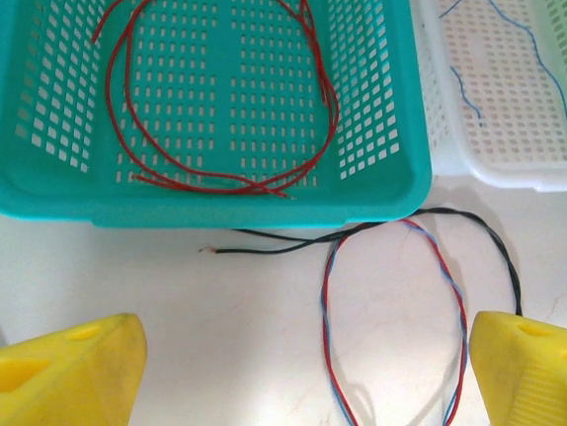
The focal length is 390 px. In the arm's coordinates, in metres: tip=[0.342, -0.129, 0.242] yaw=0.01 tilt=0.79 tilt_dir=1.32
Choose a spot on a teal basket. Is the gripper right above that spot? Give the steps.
Teal basket: pixel (224, 84)
Spot straight below the gripper: (234, 319)
Gap right in the image: about -0.018 m
Gap up in the image: about 0.199 m
Image right, in the arm's axes = (cos(yaw), sin(yaw)) = (cos(0.01), sin(0.01)) = (1.000, 0.010)
Image up, in the arm's axes = (-sin(yaw), cos(yaw)) = (-0.010, 1.000)
Move = gap right * image right + gap up * image up = -0.018 * (1.000, 0.010) + 0.199 * (-0.010, 1.000) = (-0.020, 0.199) m
Target = tip + move = (0.342, -0.129) + (-0.020, 0.199) = (0.322, 0.070) m
Distance to move = sqrt((-0.020)^2 + 0.199^2) = 0.200 m
Lined up (within 0.02 m)? 0.200 >= 0.02, so no
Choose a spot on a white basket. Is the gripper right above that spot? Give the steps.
White basket: pixel (521, 146)
Spot straight below the gripper: (234, 319)
Gap right in the image: about 0.288 m
Gap up in the image: about 0.167 m
Image right, in the arm's axes = (cos(yaw), sin(yaw)) = (cos(0.01), sin(0.01)) = (1.000, 0.010)
Image up, in the arm's axes = (-sin(yaw), cos(yaw)) = (-0.010, 1.000)
Move = gap right * image right + gap up * image up = 0.288 * (1.000, 0.010) + 0.167 * (-0.010, 1.000) = (0.286, 0.170) m
Target = tip + move = (0.342, -0.129) + (0.286, 0.170) = (0.628, 0.041) m
Distance to move = sqrt(0.286^2 + 0.170^2) = 0.333 m
Lined up (within 0.02 m)? 0.333 >= 0.02, so no
